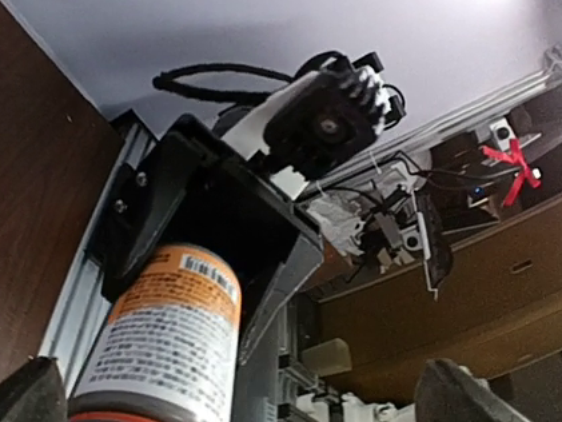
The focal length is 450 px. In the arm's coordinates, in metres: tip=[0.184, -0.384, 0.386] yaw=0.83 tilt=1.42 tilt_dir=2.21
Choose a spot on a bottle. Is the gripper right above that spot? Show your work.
Bottle: at (166, 337)
Going straight down, the gripper lands at: (170, 408)
Offset right in the picture ≈ 0.004 m
Offset up in the picture ≈ 0.025 m
Picture right, in the arm's axes = (cos(yaw), sin(yaw)) = (cos(0.83), sin(0.83)) = (0.675, 0.738)
Picture up, in the arm's axes = (-sin(yaw), cos(yaw)) = (-0.738, 0.675)
Move = offset right × picture right + offset up × picture up = 0.004 × (0.675, 0.738) + 0.025 × (-0.738, 0.675) = (-0.016, 0.020) m
New position = tip + move = (0.184, -0.384) + (-0.016, 0.020) = (0.168, -0.364) m
Distance to move = √((-0.016)² + 0.020²) = 0.026 m
Lined up (within 0.02 m)? 0.026 ≥ 0.02, so no
